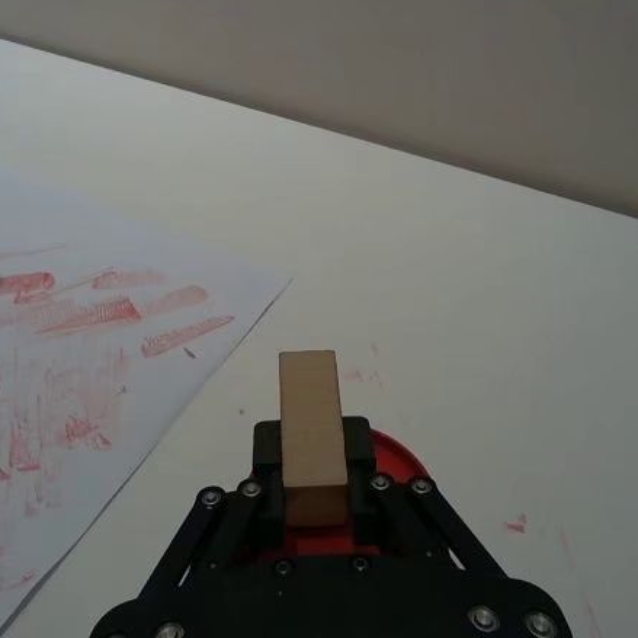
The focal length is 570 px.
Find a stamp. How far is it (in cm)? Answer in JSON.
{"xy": [313, 417], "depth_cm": 16.0}
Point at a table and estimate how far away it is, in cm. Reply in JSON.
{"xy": [589, 319], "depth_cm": 27.1}
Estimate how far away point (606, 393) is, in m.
0.242
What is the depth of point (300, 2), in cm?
34.8
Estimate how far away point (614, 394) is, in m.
0.241
